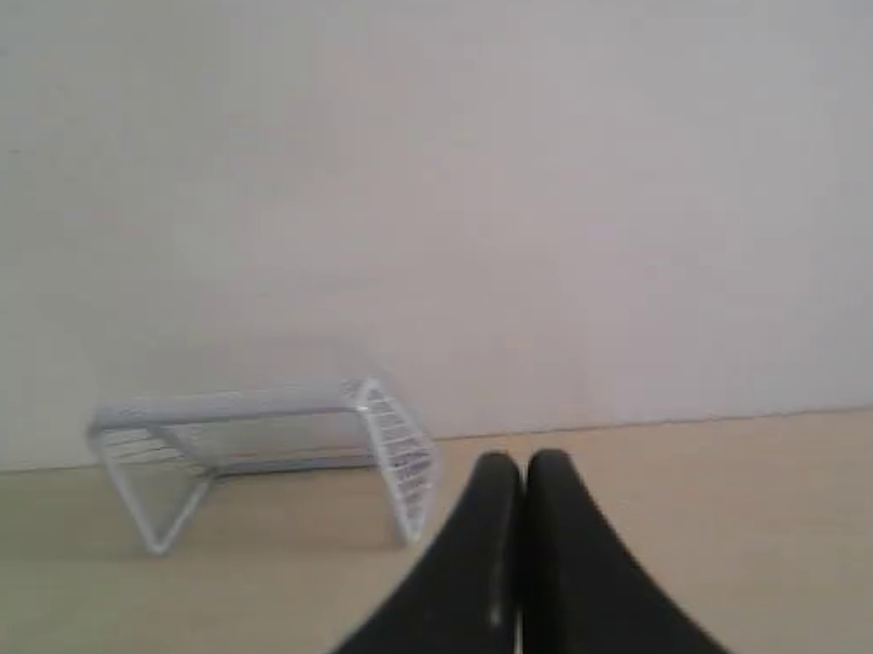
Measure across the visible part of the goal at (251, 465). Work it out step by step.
Real size ≈ 23.2 cm
Edge pixels: (107, 471), (433, 458)
Size in the image = √((433 - 107)² + (471 - 458)²) = 326 px
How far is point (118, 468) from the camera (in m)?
0.61
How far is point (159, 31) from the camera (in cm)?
54.1
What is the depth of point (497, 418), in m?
0.69
